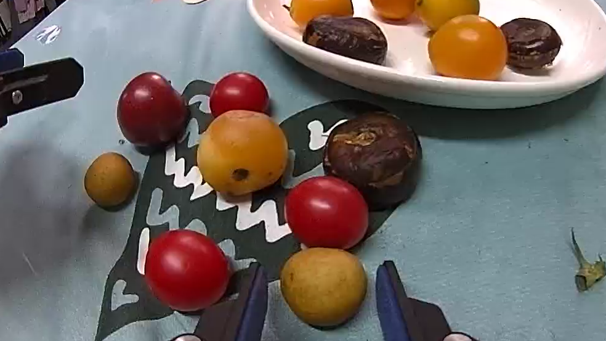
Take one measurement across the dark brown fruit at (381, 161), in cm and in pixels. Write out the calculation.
Physical span ≈ 4.2 cm
Opposite edges: (336, 125), (414, 188)
Span in pixels = √((414 − 336)² + (188 − 125)²) = 100 px
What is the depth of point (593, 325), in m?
0.104
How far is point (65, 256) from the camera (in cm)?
15.1
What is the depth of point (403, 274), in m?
0.133
